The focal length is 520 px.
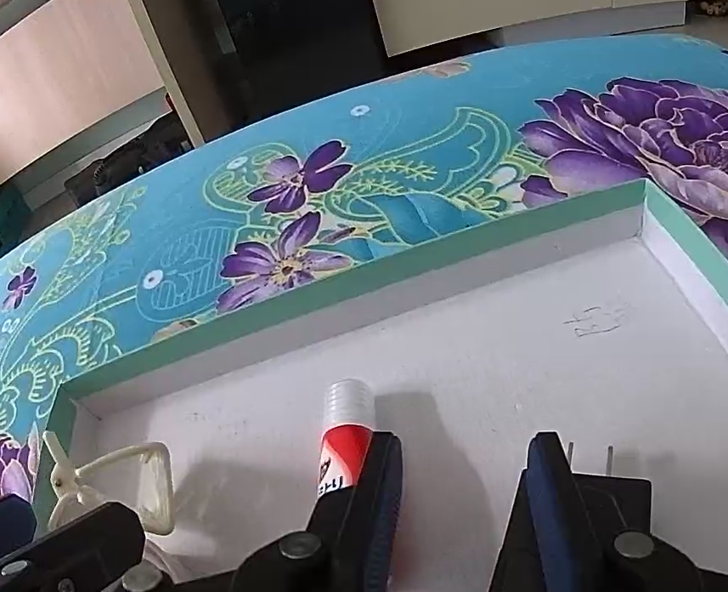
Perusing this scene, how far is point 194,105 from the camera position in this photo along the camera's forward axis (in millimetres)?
977

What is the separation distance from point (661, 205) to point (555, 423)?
103 mm

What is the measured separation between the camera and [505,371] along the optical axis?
0.19 meters

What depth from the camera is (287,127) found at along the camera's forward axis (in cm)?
36.5

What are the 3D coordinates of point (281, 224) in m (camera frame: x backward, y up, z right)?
(-0.296, 0.041, -0.048)

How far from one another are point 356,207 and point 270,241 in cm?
5.2

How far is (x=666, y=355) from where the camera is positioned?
0.17 m

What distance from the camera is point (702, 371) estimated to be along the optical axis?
0.16m

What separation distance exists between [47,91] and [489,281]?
4.978ft

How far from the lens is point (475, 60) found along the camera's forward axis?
14.04 inches

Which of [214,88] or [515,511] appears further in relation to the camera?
[214,88]

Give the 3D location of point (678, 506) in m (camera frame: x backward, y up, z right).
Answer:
(-0.133, -0.067, 0.097)

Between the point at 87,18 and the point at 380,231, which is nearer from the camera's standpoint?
the point at 380,231

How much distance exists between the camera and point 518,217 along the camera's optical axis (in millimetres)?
203

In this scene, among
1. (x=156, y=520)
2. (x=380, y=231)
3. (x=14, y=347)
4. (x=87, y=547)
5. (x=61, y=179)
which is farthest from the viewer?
(x=61, y=179)

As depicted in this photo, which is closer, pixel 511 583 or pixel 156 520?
pixel 511 583

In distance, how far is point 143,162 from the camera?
3.529 ft

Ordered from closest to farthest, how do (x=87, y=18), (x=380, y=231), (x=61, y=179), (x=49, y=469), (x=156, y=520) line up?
(x=156, y=520)
(x=49, y=469)
(x=380, y=231)
(x=87, y=18)
(x=61, y=179)

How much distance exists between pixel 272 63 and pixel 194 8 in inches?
11.56

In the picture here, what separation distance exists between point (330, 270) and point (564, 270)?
11.4 centimetres

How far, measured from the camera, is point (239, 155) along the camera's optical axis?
0.36 metres

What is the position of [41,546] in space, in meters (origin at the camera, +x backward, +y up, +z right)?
(-0.097, -0.057, -0.081)

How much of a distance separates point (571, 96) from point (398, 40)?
1042 mm
